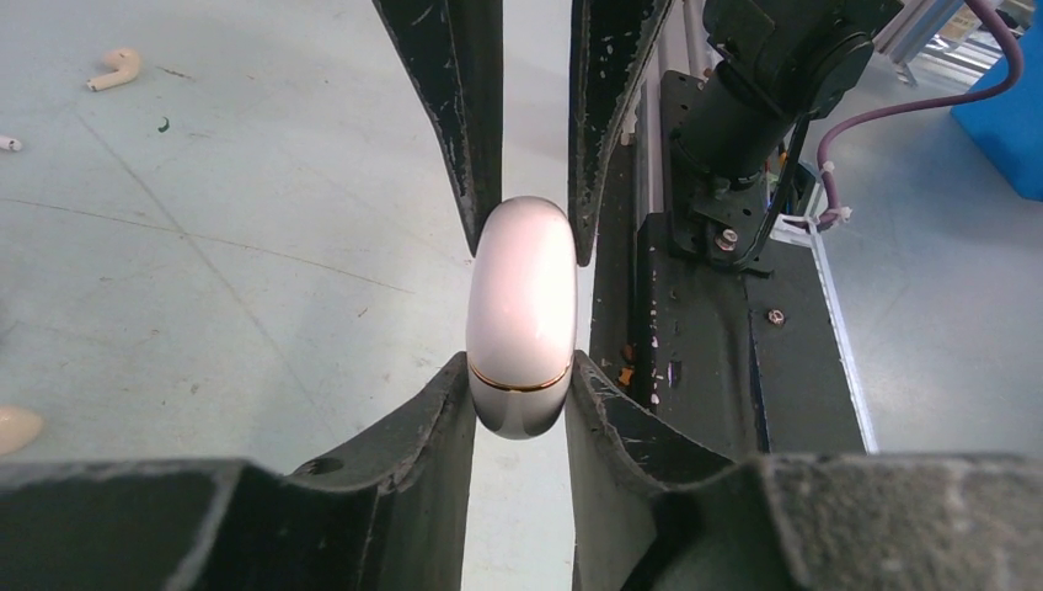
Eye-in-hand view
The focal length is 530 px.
The camera is separated from the beige stemmed earbud by 0.299 m.
Based on the photo, the length of the charging case is estimated at 0.053 m.
A grasp on the charging case requires a jaw opening of about 0.022 m.
